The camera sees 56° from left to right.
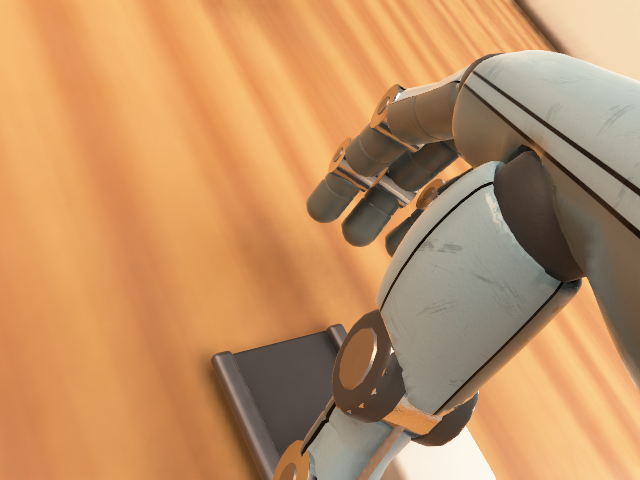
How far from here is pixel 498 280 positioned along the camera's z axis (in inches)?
4.09

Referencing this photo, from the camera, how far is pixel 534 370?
13.16 inches

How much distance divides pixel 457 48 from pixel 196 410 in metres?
0.52

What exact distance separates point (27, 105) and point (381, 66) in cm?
29.4

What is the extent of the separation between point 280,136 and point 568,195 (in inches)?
9.54

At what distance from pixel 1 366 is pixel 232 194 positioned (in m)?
0.13

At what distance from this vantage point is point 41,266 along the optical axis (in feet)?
0.64

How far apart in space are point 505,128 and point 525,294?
0.109ft

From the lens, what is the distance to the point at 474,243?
105 mm

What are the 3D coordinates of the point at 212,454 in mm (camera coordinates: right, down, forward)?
(-34, 67, 191)

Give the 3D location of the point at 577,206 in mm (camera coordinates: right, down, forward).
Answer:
(38, -5, 89)

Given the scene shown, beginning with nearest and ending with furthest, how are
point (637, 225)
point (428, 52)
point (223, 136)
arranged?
point (637, 225)
point (223, 136)
point (428, 52)

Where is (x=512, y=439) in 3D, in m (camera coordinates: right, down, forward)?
(0.091, 0.094, 0.286)

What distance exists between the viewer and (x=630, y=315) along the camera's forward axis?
0.07 m

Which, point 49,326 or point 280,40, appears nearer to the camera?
point 49,326

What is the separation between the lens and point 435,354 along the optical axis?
0.11m

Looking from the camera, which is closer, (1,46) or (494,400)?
(1,46)

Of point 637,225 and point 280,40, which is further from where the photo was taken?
point 280,40

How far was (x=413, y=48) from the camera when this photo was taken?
534 mm

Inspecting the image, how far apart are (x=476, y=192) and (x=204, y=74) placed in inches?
9.37

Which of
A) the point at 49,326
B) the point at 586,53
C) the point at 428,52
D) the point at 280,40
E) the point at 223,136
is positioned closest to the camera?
the point at 49,326

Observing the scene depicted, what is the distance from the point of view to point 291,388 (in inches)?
8.71

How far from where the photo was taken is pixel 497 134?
119mm
